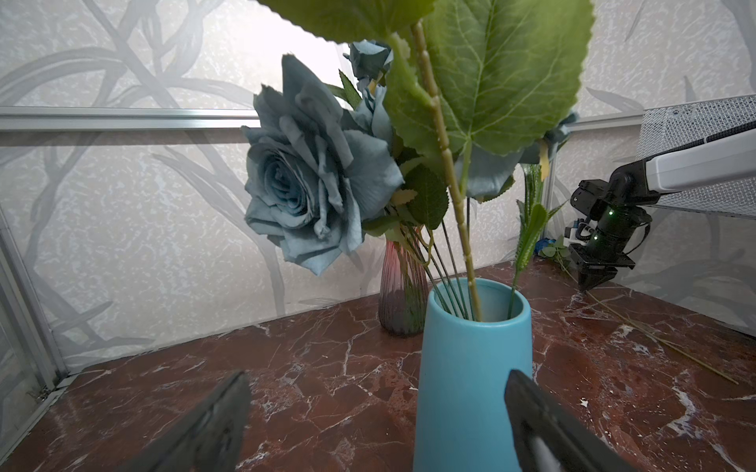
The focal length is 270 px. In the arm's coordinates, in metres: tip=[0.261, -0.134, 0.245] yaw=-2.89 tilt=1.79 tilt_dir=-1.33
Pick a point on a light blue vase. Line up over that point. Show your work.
Light blue vase: at (471, 351)
Going straight down, the gripper lands: below the image
Offset right in the image ≈ 0.058 m
Offset up in the image ≈ 0.065 m
Image right, in the arm's axes = (cos(yaw), sin(yaw)) = (cos(-2.89), sin(-2.89)) = (-0.969, -0.249)
Image up, in the arm's axes = (-sin(yaw), cos(yaw)) = (0.249, -0.969)
Move = offset right * image right + offset up * image up = 0.058 * (-0.969, -0.249) + 0.065 * (0.249, -0.969) = (-0.040, -0.077) m
New position = tip + move = (0.261, -0.134) + (-0.040, -0.077) = (0.221, -0.211) m
Distance to move = sqrt((-0.040)^2 + (-0.077)^2) = 0.087 m
Lined up already (within 0.02 m)? 0.087 >= 0.02, so no
